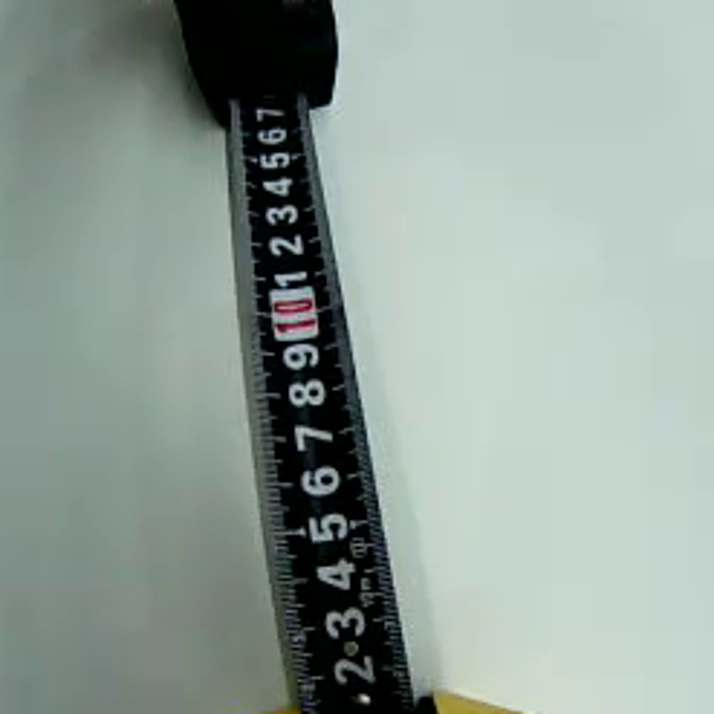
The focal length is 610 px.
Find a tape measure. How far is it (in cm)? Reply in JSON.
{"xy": [325, 536], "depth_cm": 12.3}
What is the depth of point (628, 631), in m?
0.13
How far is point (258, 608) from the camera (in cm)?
13.2
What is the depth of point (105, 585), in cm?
13.4
